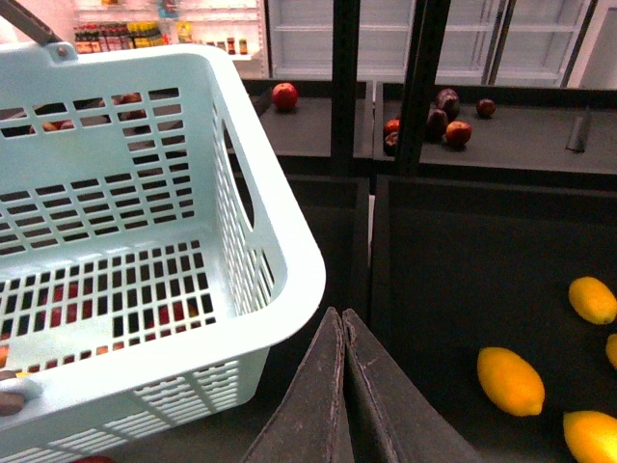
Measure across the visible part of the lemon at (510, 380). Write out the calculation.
Physical size ≈ 6.2 cm
Endpoints: (492, 399), (527, 364)
Apparent size = √((527 - 492)² + (399 - 364)²) = 49 px
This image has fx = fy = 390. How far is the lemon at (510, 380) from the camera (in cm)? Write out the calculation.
Depth = focal length · physical size / apparent size = 390 · 6.2 / 49 = 49.3 cm
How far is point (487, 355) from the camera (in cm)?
50.5
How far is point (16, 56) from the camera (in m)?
0.285
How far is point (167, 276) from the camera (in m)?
0.394
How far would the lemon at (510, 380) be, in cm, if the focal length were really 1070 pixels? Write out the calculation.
Depth = focal length · physical size / apparent size = 1070 · 6.2 / 49 = 135.4 cm
